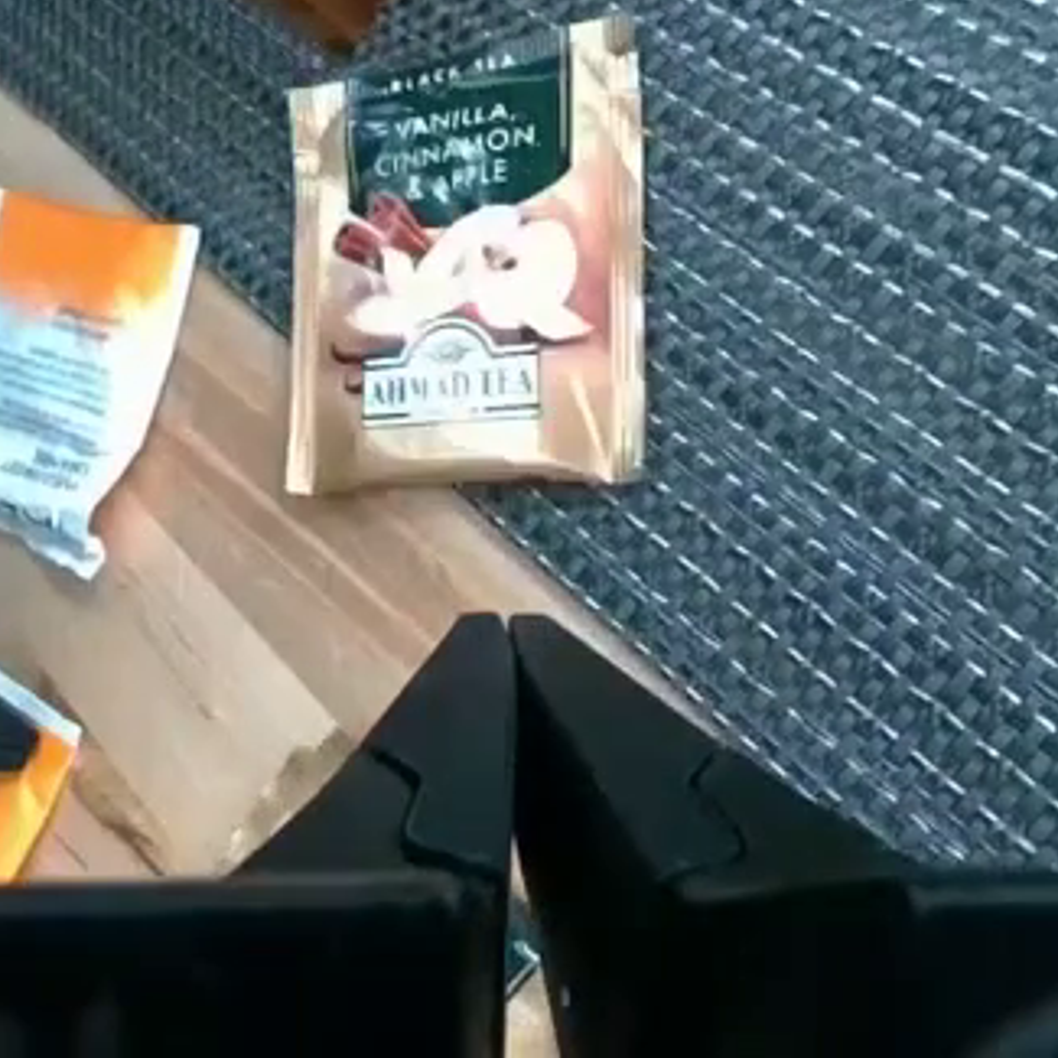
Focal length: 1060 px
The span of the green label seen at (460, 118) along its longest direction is 0.04 meters.
